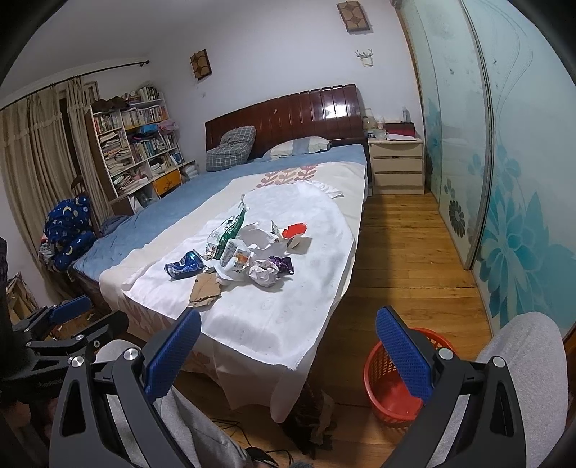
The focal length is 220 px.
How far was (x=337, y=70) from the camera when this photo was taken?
1604mm

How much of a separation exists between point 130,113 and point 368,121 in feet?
8.63

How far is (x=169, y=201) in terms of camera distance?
148.1 centimetres

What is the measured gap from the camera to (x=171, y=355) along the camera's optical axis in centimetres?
8.3

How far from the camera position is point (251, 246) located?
467 millimetres

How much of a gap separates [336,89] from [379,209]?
4.088 ft

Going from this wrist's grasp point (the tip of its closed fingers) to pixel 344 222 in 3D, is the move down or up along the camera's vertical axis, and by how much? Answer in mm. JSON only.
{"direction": "up", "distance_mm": 106}

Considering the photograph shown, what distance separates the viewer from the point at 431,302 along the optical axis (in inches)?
32.46

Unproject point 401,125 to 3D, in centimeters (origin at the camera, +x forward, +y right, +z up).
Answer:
(158.6, 102.1, 110.2)

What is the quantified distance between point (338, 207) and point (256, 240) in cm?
31.0

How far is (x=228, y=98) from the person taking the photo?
81.33 inches

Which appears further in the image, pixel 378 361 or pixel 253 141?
pixel 253 141

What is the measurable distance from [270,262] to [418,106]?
221.8 centimetres

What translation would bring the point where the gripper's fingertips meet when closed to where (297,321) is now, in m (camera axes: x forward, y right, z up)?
(0.208, 0.014, -0.080)

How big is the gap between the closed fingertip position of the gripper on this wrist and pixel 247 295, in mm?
268

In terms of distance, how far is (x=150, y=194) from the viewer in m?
2.01

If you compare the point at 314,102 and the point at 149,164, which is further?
the point at 149,164

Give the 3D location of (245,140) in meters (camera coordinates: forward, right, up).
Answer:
(2.008, -0.429, 1.076)

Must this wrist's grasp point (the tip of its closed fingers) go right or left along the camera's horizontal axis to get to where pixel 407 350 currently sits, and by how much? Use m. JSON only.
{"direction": "right", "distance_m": 0.056}

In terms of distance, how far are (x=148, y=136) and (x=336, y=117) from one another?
2.19 metres

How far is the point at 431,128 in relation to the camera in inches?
54.96

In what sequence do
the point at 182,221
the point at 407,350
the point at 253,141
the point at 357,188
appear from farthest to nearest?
the point at 253,141 → the point at 182,221 → the point at 357,188 → the point at 407,350

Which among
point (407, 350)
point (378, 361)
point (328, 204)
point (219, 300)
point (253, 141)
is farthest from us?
point (253, 141)

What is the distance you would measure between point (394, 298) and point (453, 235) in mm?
676

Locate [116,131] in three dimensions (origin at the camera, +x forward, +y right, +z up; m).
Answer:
(1.617, -1.872, 1.266)

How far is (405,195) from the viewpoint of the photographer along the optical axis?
5.741ft

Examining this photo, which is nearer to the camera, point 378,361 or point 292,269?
point 292,269
